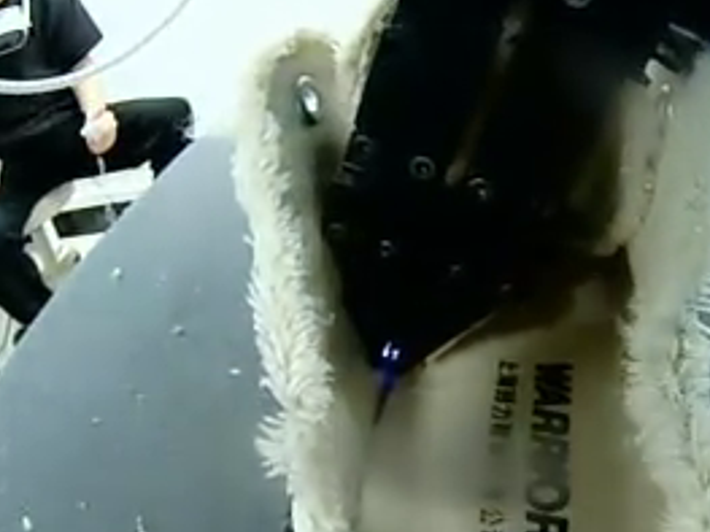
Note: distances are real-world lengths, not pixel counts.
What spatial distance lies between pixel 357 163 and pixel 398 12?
31 mm

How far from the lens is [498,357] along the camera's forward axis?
5.08 inches

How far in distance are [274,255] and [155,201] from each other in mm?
224

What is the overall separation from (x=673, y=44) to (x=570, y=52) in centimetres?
2.0

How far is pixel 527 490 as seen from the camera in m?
0.10

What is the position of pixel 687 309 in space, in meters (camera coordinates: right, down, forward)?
(0.055, 0.006, 0.084)

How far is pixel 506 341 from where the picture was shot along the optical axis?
132 millimetres

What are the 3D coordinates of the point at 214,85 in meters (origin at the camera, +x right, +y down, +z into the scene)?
(-0.453, -0.556, 1.667)

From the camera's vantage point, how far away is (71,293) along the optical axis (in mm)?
240

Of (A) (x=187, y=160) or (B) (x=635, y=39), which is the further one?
(A) (x=187, y=160)

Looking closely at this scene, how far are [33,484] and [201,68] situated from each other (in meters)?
1.68

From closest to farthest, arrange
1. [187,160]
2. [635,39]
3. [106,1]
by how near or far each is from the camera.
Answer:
[635,39] → [187,160] → [106,1]

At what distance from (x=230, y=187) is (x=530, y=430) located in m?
0.22

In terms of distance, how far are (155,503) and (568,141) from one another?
0.440 ft

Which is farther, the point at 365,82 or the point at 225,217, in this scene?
the point at 225,217

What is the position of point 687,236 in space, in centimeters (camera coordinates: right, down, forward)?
(5.5, -0.7, 8.5)

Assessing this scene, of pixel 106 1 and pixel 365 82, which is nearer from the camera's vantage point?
pixel 365 82

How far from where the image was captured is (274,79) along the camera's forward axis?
0.11m

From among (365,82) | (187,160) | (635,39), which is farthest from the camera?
(187,160)

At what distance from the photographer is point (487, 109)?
98mm

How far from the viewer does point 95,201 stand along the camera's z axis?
1.94 m

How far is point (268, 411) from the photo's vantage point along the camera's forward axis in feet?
0.53

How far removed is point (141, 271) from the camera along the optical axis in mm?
240
